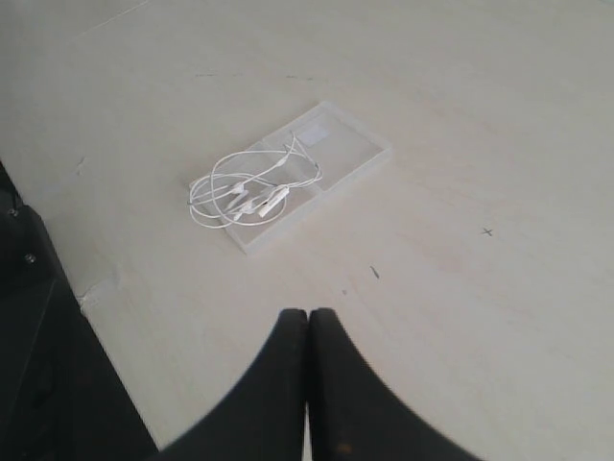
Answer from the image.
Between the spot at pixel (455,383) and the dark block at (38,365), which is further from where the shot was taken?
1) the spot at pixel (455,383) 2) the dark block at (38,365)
2)
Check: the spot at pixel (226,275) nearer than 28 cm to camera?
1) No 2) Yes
1)
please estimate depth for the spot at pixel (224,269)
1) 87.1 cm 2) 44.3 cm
2)
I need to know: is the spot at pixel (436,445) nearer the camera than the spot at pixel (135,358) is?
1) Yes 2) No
1)
